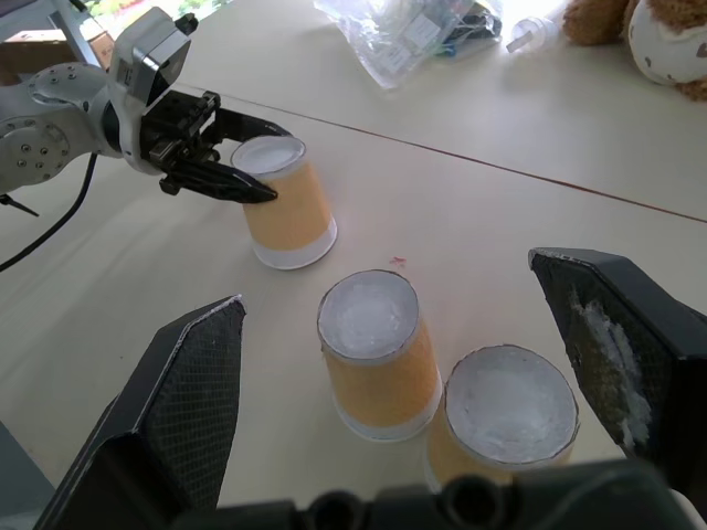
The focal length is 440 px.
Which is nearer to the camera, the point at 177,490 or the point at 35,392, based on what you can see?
the point at 177,490

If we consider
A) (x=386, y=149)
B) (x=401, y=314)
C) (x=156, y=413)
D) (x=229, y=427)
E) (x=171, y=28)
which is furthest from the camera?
(x=386, y=149)

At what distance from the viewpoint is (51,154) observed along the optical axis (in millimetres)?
309

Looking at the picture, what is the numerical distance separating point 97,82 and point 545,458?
0.360m

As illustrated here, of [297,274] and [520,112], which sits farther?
[520,112]

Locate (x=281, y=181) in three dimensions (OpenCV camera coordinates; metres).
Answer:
(-0.045, -0.057, 0.299)

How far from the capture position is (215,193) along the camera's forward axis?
0.997 feet

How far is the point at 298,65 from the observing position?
55.1 centimetres

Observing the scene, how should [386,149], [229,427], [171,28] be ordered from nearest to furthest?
[229,427] < [171,28] < [386,149]

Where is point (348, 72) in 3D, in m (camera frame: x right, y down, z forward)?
(0.001, -0.233, 0.528)

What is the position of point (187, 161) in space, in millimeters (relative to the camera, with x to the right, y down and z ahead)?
(-113, -73, 307)

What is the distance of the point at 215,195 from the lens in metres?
0.306

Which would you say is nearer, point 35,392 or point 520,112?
point 35,392

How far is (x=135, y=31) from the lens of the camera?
260 mm

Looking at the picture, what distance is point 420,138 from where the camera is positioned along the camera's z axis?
43.3 centimetres

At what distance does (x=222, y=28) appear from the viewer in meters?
0.655

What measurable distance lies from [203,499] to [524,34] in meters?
0.567

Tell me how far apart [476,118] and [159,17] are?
30.4 centimetres

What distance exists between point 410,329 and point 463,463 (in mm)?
57

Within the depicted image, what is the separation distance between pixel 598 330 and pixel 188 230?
0.350 metres

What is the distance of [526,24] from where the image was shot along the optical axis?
19.63 inches

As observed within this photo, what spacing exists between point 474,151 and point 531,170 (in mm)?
55

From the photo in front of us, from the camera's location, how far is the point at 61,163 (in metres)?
0.320
